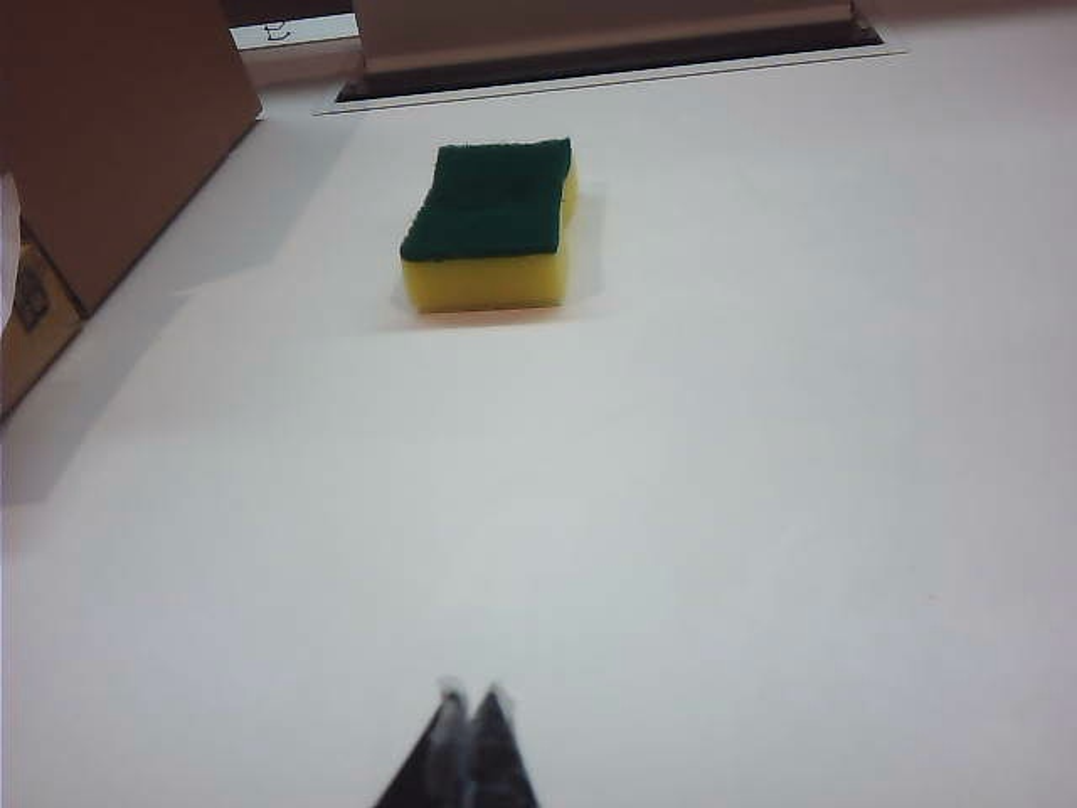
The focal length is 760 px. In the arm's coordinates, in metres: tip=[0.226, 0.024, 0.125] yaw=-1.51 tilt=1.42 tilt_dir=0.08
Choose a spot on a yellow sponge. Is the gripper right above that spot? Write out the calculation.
Yellow sponge: pixel (490, 228)
Where the gripper would land: below the picture
Offset right in the picture ≈ -0.030 m
Offset up in the picture ≈ 0.258 m
Picture right, in the arm's axes = (cos(yaw), sin(yaw)) = (cos(-1.51), sin(-1.51)) = (0.061, -0.998)
Picture up, in the arm's axes = (-sin(yaw), cos(yaw)) = (0.998, 0.061)
Move = offset right · picture right + offset up · picture up = -0.030 · (0.061, -0.998) + 0.258 · (0.998, 0.061) = (0.256, 0.046) m
Target = tip + move = (0.226, 0.024) + (0.256, 0.046) = (0.482, 0.070) m
Length of the move = √(0.256² + 0.046²) = 0.260 m
Lined up (within 0.02 m)? 0.260 ≥ 0.02, so no
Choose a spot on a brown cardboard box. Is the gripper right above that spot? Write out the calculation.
Brown cardboard box: pixel (110, 137)
Where the gripper would land: below the picture
Offset right in the picture ≈ -0.227 m
Offset up in the picture ≈ 0.333 m
Picture right, in the arm's axes = (cos(yaw), sin(yaw)) = (cos(-1.51), sin(-1.51)) = (0.061, -0.998)
Picture up, in the arm's axes = (-sin(yaw), cos(yaw)) = (0.998, 0.061)
Move = offset right · picture right + offset up · picture up = -0.227 · (0.061, -0.998) + 0.333 · (0.998, 0.061) = (0.318, 0.247) m
Target = tip + move = (0.226, 0.024) + (0.318, 0.247) = (0.544, 0.271) m
Length of the move = √(0.318² + 0.247²) = 0.403 m
Lined up (within 0.02 m)? 0.403 ≥ 0.02, so no
